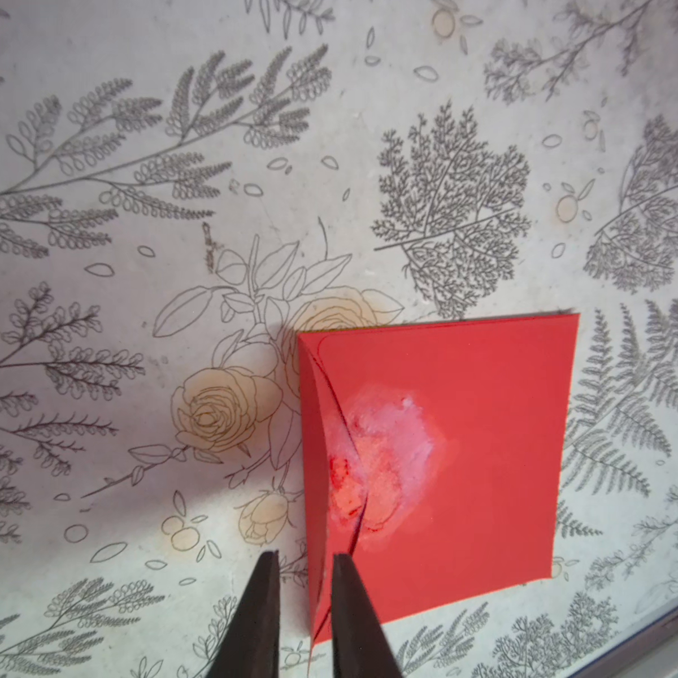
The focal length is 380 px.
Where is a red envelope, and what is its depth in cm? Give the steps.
Pixel: (433, 405)
Opposite edges: (437, 324), (449, 602)
Size in pixels = sqrt((449 - 437)^2 + (602 - 324)^2) = 278 px
Real size ≈ 10.7 cm
Distance = focal length * real size / size in pixels = 380 * 10.7 / 278 = 14.6 cm
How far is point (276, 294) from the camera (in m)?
0.117
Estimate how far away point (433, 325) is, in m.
0.132
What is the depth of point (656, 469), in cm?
17.3
